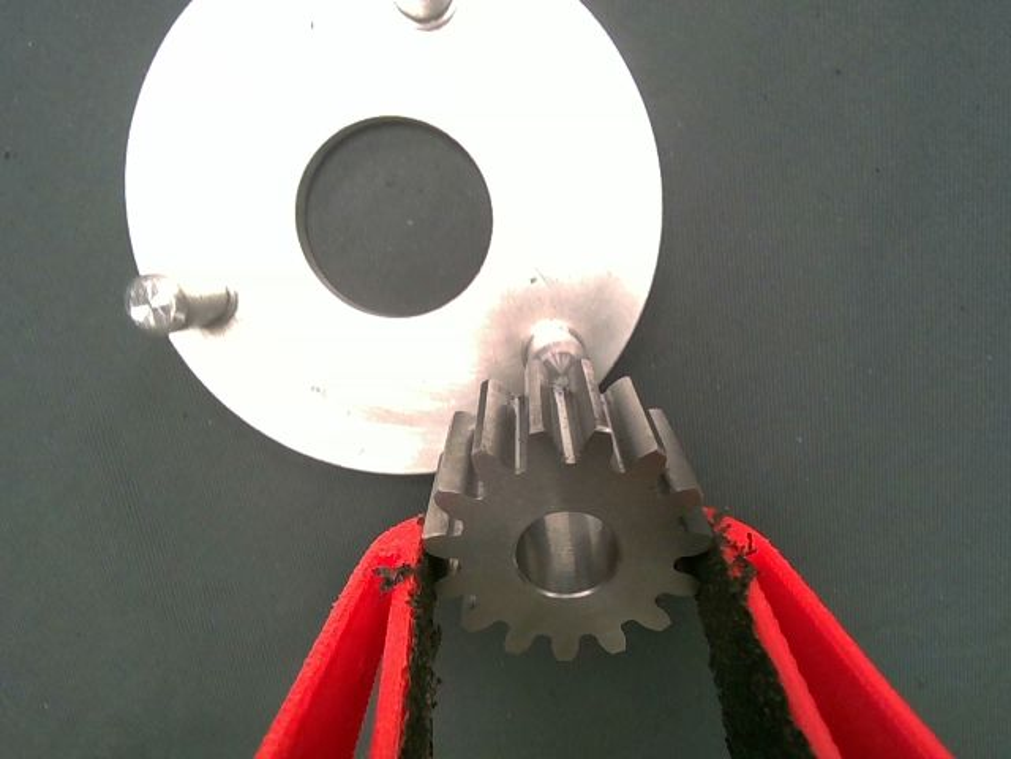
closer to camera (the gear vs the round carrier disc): the gear
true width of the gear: 1.5 inches
